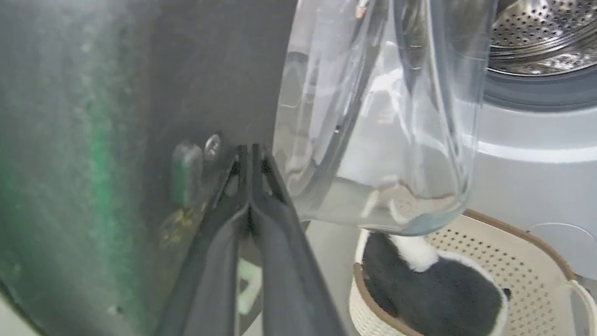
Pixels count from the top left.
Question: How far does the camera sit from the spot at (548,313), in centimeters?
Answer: Approx. 52.4 centimeters.

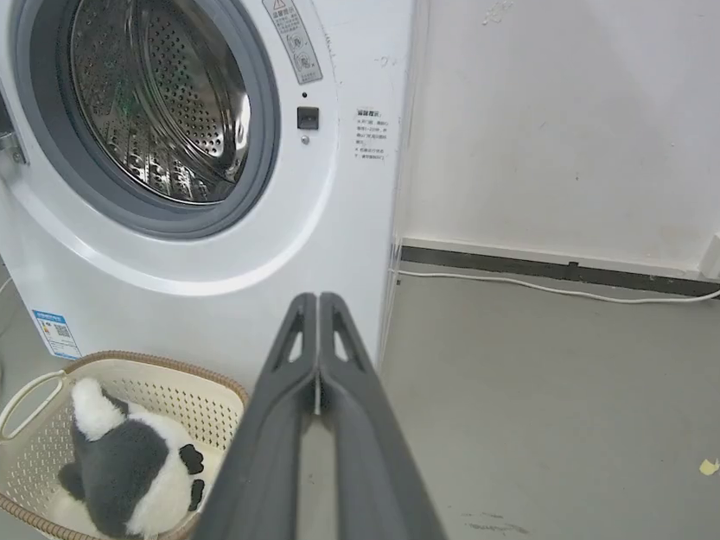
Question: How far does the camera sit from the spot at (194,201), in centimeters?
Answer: Approx. 55.1 centimeters.

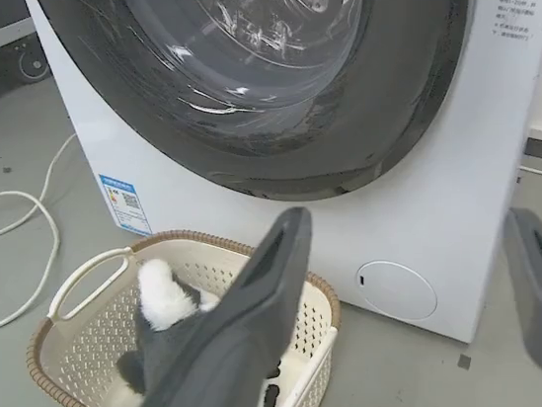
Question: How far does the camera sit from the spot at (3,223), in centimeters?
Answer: Approx. 100.0 centimeters.

